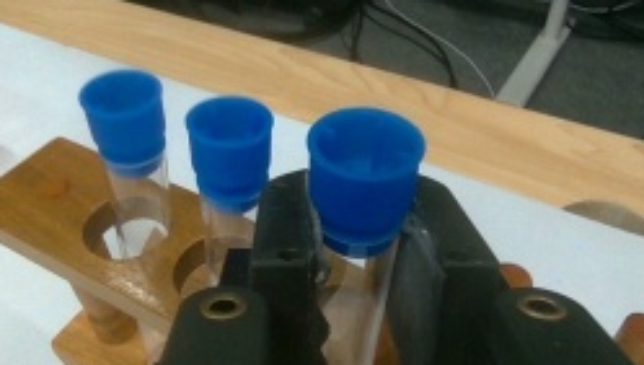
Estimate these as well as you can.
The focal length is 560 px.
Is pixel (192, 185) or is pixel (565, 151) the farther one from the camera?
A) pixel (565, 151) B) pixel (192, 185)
A)
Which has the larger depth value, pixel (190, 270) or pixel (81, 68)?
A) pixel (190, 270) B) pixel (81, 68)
B)
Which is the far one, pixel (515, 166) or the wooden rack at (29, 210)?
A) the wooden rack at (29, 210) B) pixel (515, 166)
B)
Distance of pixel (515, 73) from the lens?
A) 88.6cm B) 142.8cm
B)
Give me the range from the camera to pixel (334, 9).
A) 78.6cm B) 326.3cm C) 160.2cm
C)
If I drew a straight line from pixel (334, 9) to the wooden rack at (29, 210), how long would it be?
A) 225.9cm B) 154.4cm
B)
